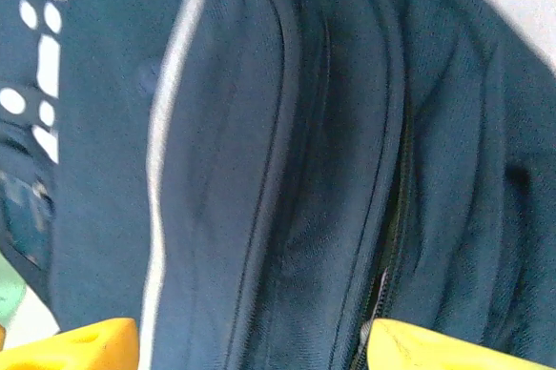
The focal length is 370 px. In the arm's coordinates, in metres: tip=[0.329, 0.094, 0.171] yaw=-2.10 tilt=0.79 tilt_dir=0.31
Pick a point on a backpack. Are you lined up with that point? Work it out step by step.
Backpack: at (300, 159)
Spot straight below the gripper: (330, 306)
Offset right in the picture ≈ -0.006 m
Offset up in the picture ≈ 0.051 m
Picture right, in the arm's axes = (cos(yaw), sin(yaw)) = (cos(-2.10), sin(-2.10)) = (-0.505, -0.863)
Picture up, in the arm's axes = (-sin(yaw), cos(yaw)) = (0.863, -0.505)
Move = offset right × picture right + offset up × picture up = -0.006 × (-0.505, -0.863) + 0.051 × (0.863, -0.505) = (0.047, -0.021) m
Target = tip + move = (0.329, 0.094) + (0.047, -0.021) = (0.376, 0.073) m
Distance to move = √(0.047² + (-0.021)²) = 0.051 m
Lined up (within 0.02 m)? 0.051 ≥ 0.02, so no
